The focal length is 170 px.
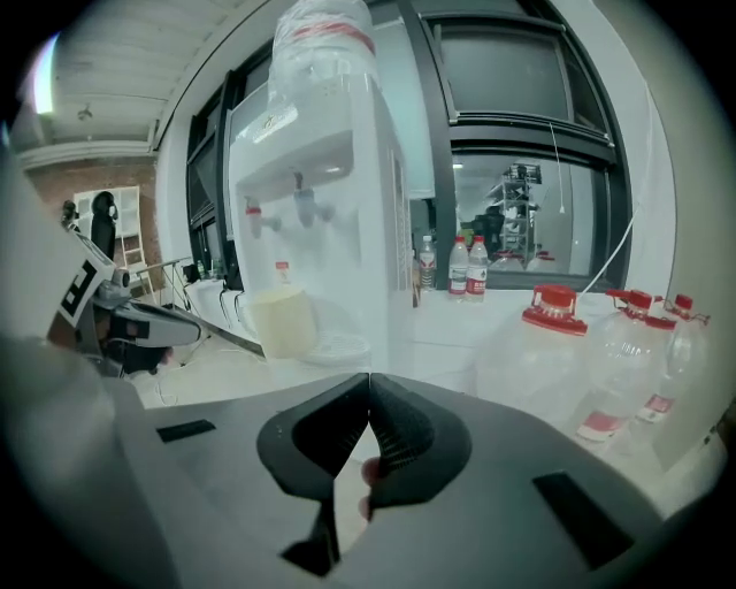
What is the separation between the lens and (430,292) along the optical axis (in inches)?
27.31

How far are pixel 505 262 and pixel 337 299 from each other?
2.697 feet

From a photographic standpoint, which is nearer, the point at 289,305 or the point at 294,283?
the point at 289,305

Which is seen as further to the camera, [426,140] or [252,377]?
[252,377]

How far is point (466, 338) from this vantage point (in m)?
0.468

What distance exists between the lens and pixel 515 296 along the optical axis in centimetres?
56.9

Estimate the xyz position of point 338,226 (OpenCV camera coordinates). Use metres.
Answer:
(-0.042, -0.084, 0.231)

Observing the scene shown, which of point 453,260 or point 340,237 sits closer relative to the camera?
point 340,237

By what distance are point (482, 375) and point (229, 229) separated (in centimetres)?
186.1

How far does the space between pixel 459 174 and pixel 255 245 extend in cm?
81.5

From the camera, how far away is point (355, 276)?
0.242 m

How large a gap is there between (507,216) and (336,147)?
0.818m

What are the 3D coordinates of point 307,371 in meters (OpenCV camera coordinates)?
(-0.117, 0.159, 0.301)

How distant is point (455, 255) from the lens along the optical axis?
0.537 m

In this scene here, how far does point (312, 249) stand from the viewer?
262 mm

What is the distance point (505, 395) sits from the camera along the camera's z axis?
0.257m

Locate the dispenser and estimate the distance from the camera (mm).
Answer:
(323,162), 196 mm

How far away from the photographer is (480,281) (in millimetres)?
516
